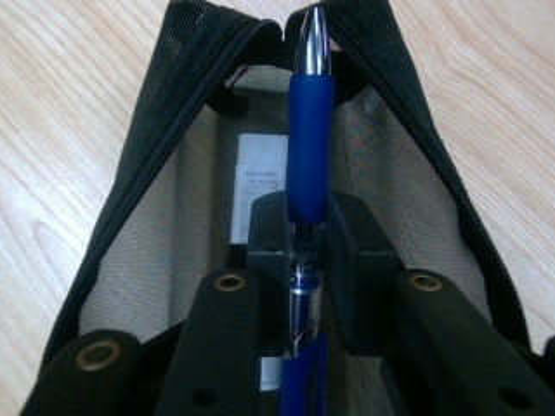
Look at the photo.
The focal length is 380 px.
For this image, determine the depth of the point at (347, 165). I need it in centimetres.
16.0
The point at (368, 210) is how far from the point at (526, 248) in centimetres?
10.3
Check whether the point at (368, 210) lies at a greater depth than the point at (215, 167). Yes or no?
no
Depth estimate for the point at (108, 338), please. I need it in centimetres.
6.1
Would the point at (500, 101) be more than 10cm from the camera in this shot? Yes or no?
yes
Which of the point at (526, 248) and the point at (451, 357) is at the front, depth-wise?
point at (451, 357)
